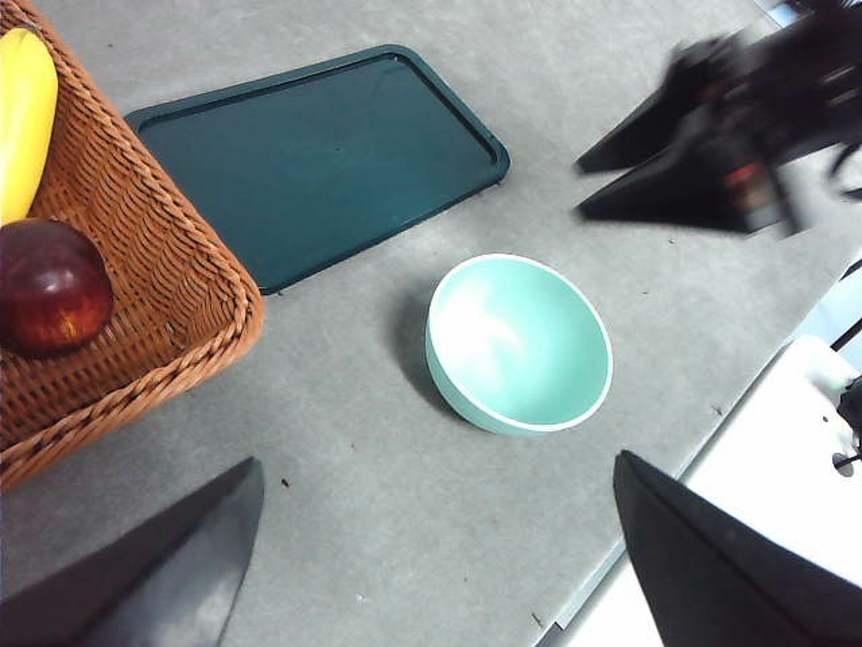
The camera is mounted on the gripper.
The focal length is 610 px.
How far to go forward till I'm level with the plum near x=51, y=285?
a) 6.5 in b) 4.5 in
a
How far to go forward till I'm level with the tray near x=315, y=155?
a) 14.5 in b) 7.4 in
a
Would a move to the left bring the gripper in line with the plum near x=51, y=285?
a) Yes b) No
a
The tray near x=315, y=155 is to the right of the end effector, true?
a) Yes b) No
b
